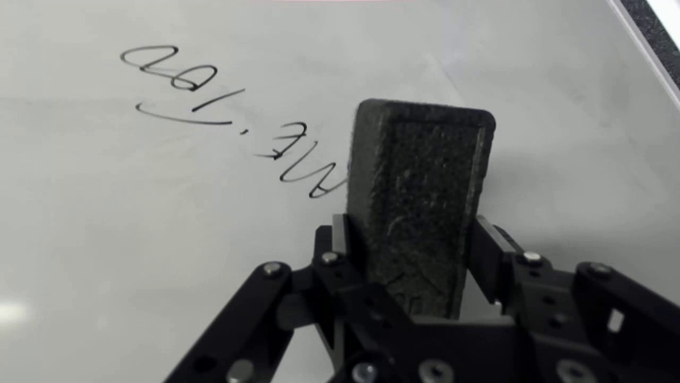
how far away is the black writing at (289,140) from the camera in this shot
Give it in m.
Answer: about 0.216 metres
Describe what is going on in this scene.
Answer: A black robotic gripper holds a dark, rectangular block over a pale, glossy surface. Thin black handwriting is on the surface, next to the block.
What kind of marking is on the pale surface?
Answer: The pale surface has thin, dark handwritten strokes on it.
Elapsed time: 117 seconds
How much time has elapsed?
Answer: The elapsed time is 117 seconds.
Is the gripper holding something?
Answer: Yes, the gripper is holding an object between its fingers.
